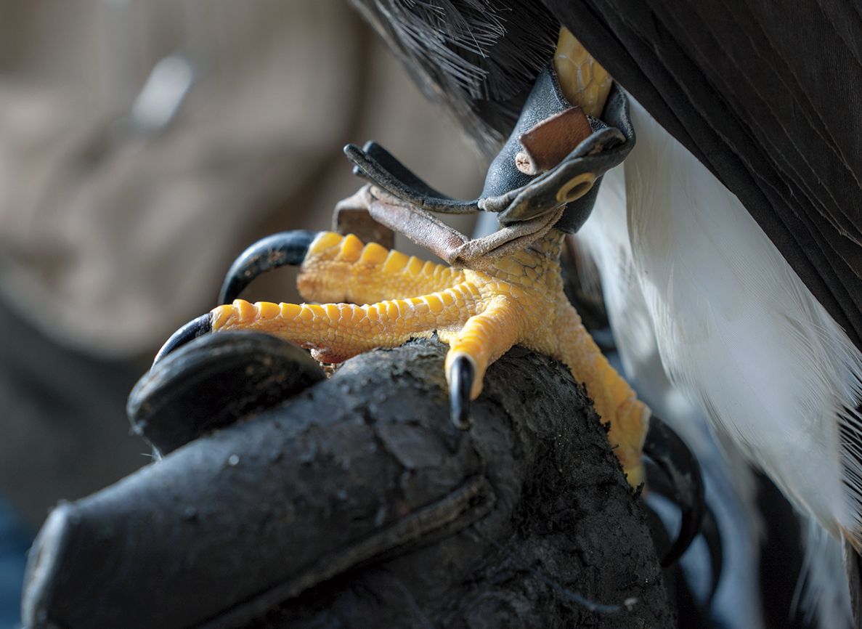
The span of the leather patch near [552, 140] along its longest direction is 0.02 m.
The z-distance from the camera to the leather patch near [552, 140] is 0.26 m.
